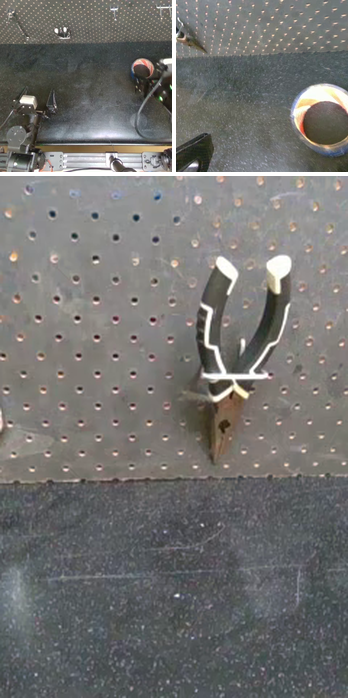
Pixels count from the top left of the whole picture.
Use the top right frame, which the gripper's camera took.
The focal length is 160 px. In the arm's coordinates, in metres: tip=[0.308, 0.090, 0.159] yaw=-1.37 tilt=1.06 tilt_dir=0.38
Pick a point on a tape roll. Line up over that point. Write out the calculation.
Tape roll: pixel (326, 146)
Spot straight below the gripper: (317, 161)
Offset right in the image ≈ 0.019 m
Offset up in the image ≈ 0.012 m
Image right, in the arm's axes = (cos(yaw), sin(yaw)) = (cos(-1.37), sin(-1.37)) = (0.199, -0.980)
Image up, in the arm's axes = (-sin(yaw), cos(yaw)) = (0.980, 0.199)
Move = offset right × image right + offset up × image up = 0.019 × (0.199, -0.980) + 0.012 × (0.980, 0.199) = (0.016, -0.016) m
Target = tip + move = (0.308, 0.090) + (0.016, -0.016) = (0.324, 0.074) m
Length of the move = √(0.016² + (-0.016)²) = 0.023 m
Lined up before moving (within 0.02 m)? 0.023 ≥ 0.02, so no
